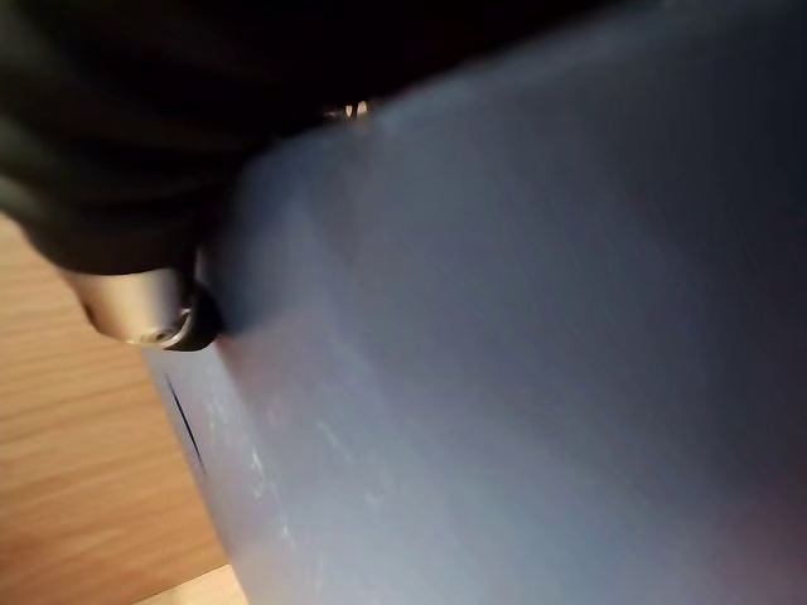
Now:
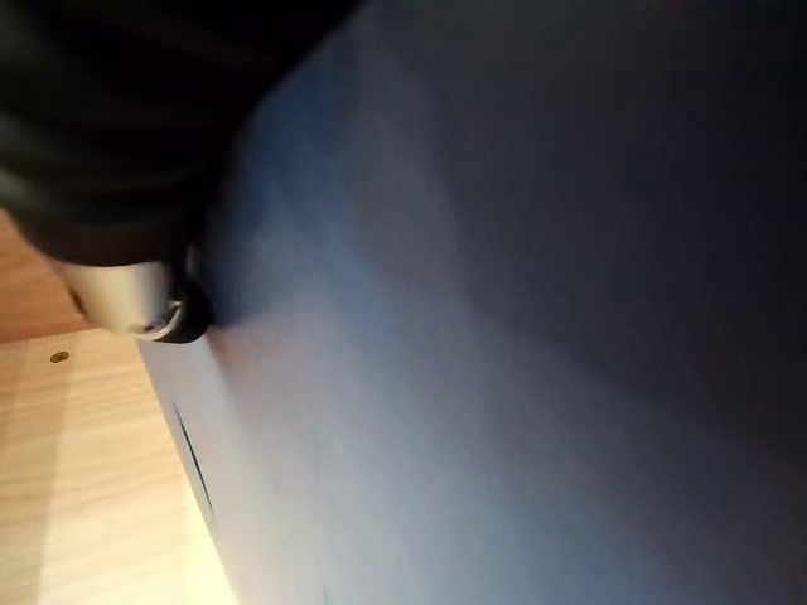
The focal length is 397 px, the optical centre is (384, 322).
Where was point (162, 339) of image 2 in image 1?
on the gripper
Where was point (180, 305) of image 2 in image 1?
on the gripper
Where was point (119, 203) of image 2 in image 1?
on the gripper
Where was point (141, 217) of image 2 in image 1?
on the gripper
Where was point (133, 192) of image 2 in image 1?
on the gripper
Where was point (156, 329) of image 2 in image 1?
on the gripper
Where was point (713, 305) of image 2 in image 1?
out of view
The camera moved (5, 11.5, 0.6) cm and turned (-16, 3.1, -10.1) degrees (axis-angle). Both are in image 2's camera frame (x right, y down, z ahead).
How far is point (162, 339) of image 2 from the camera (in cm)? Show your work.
Match in image 1: it moves with the camera, so can't triangulate
Depth ≈ 9.5 cm
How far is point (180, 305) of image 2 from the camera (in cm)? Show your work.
Match in image 1: it moves with the camera, so can't triangulate
Depth ≈ 9.1 cm
